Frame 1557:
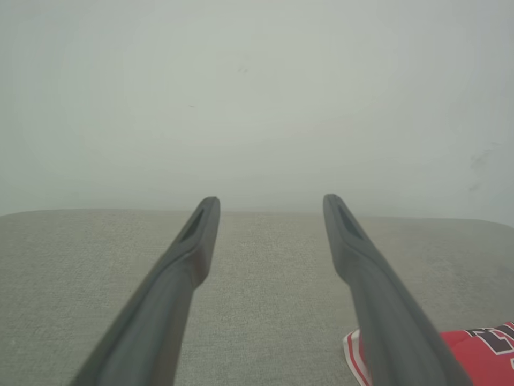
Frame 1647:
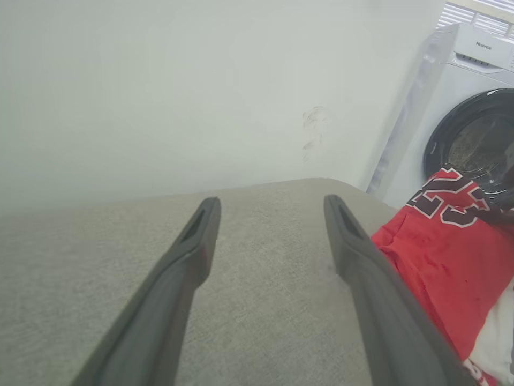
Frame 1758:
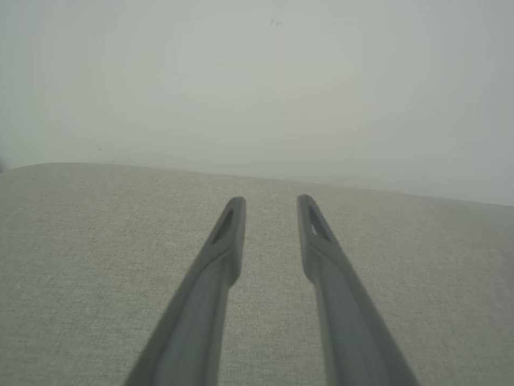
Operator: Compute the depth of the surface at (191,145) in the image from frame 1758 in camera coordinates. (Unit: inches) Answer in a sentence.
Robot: Along the camera's viewing axis, the surface at (191,145) in the image from frame 1758 is 25.6 inches out.
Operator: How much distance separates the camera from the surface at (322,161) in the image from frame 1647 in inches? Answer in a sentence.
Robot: In camera coordinates, the surface at (322,161) in the image from frame 1647 has a depth of 35.4 inches.
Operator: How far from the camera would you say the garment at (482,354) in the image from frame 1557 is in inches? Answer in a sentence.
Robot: Measured from the camera, the garment at (482,354) in the image from frame 1557 is 9.3 inches away.
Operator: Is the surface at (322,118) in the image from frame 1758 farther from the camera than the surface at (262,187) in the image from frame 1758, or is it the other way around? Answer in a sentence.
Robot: Of the surface at (322,118) in the image from frame 1758 and the surface at (262,187) in the image from frame 1758, the camera is farther from the surface at (322,118) in the image from frame 1758.
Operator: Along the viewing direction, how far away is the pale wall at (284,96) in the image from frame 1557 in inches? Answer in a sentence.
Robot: The range from the camera to the pale wall at (284,96) in the image from frame 1557 is 23.8 inches.
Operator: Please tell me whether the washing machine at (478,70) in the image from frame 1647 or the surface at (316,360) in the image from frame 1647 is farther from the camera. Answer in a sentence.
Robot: From the camera's viewpoint, the farther of the washing machine at (478,70) in the image from frame 1647 and the surface at (316,360) in the image from frame 1647 is the washing machine at (478,70) in the image from frame 1647.
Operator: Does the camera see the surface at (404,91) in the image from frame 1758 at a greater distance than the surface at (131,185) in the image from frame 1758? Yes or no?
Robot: Yes
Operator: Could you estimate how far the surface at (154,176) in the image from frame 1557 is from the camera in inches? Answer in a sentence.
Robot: From the lens, the surface at (154,176) in the image from frame 1557 is about 26.2 inches away.
